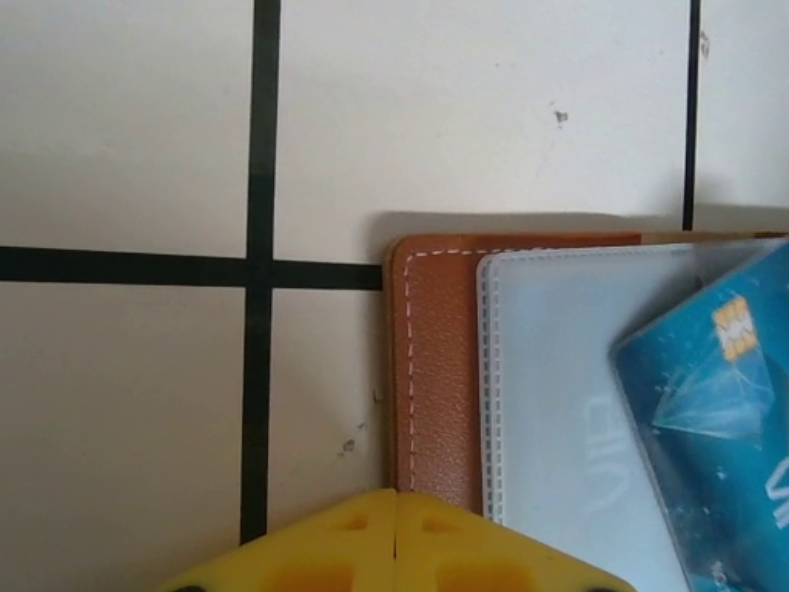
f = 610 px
The approach depth from the fingertips to the card holder near (429, 373) is about 0.9 cm.
To face the card holder near (429, 373) head-on, the hand should translate 0.5 cm right and 2.1 cm up.
